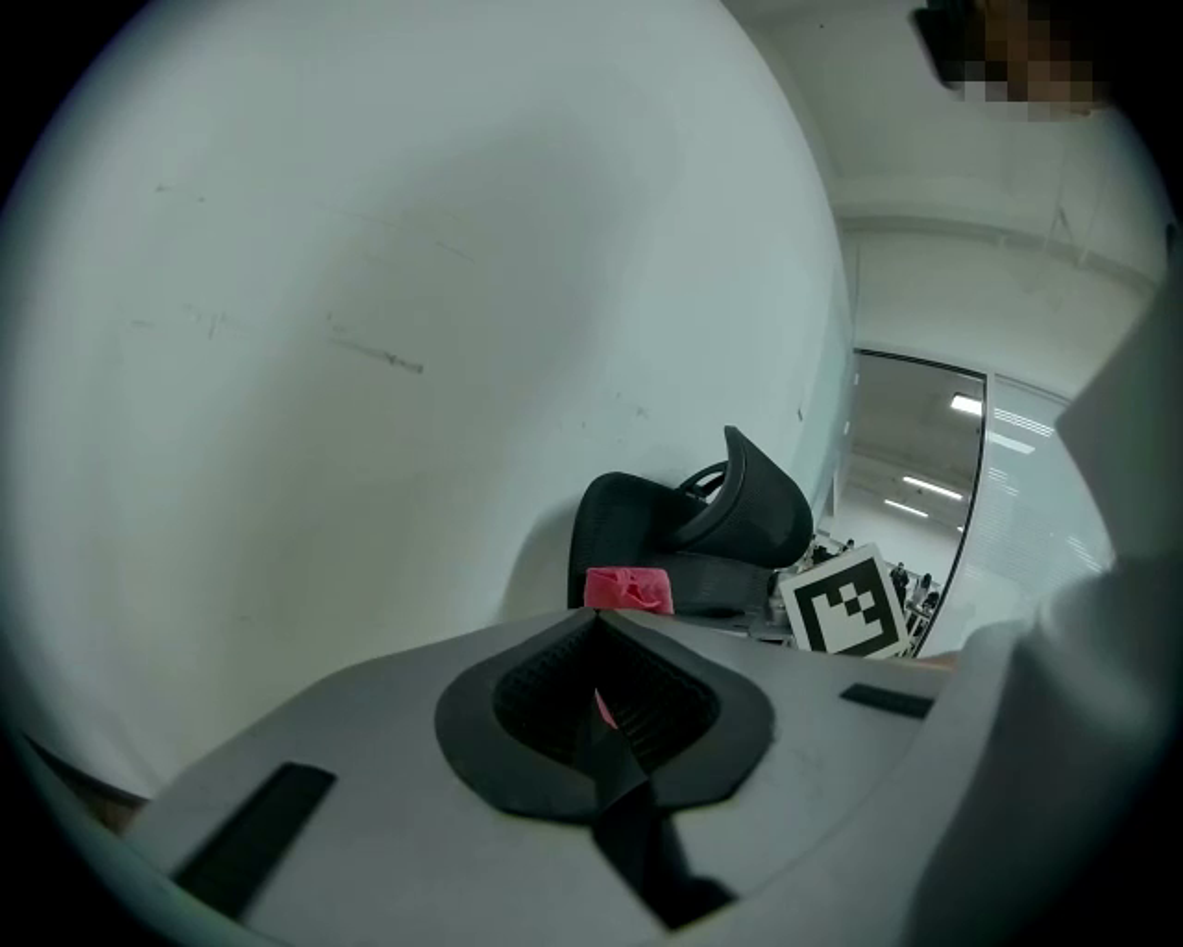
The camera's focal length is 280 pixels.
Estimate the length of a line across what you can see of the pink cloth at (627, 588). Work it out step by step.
Physical size ≈ 7.4 cm
Opposite edges: (585, 585), (672, 592)
Size in pixels = √((672 - 585)² + (592 - 585)²) = 87 px
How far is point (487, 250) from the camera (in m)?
0.20
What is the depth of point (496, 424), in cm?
25.2
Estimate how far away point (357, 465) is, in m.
0.18
